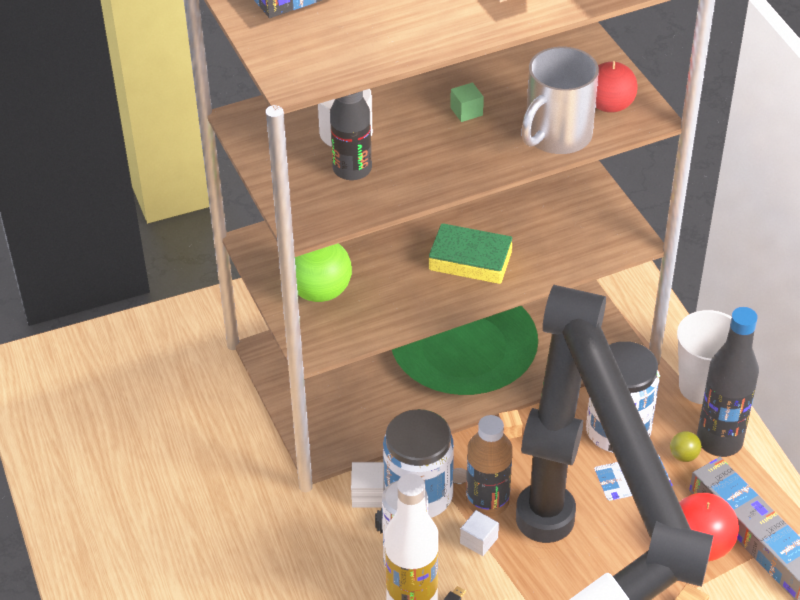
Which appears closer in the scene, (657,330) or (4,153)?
(657,330)

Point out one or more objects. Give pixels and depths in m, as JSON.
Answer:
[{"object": "mug", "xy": [560, 100], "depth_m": 1.894}, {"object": "sponge", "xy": [470, 253], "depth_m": 2.090}]

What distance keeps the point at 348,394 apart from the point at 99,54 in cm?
102.4

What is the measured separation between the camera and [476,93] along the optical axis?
198.3 cm

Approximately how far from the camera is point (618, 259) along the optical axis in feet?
6.953

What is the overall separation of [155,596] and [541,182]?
71.6cm

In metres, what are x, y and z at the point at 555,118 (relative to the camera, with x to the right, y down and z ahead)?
(0.174, -0.203, 1.914)

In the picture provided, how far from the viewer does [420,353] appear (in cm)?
227.9

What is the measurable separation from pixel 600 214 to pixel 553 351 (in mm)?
303

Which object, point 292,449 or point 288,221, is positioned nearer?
point 288,221

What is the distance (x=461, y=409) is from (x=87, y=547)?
505 millimetres

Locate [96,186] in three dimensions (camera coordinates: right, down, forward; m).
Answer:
(-0.563, -0.211, 3.178)

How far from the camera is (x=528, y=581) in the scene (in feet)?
6.711

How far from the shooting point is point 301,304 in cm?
207.3

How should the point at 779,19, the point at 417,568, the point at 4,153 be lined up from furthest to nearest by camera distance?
1. the point at 4,153
2. the point at 779,19
3. the point at 417,568

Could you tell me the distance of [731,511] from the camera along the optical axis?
2.034 metres

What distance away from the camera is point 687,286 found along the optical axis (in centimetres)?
342.2

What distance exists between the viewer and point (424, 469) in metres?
2.032
